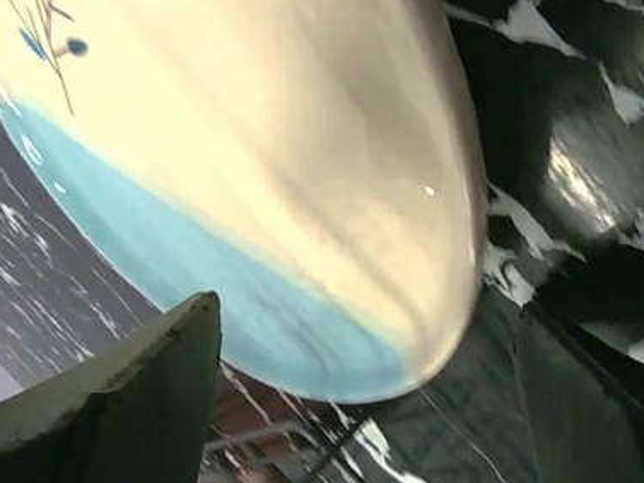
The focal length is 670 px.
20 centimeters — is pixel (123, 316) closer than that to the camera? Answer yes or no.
no
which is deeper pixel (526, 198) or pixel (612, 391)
pixel (526, 198)
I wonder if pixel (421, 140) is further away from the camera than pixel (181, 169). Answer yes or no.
no
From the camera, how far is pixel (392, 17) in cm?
11.7 centimeters
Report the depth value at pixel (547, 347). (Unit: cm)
11.4 centimeters
